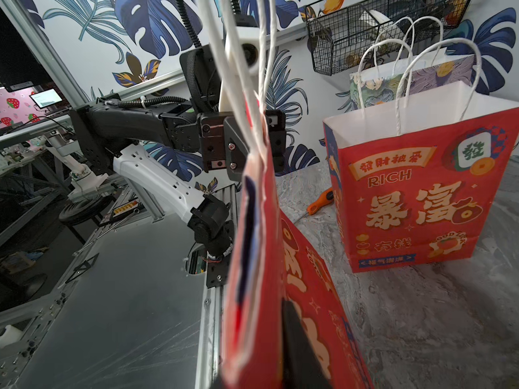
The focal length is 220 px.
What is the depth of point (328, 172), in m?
0.738
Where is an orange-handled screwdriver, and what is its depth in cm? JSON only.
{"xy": [325, 199], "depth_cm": 60.5}
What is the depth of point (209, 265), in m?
0.545
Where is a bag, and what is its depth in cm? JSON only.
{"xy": [416, 181], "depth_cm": 31.1}
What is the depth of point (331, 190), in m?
0.610
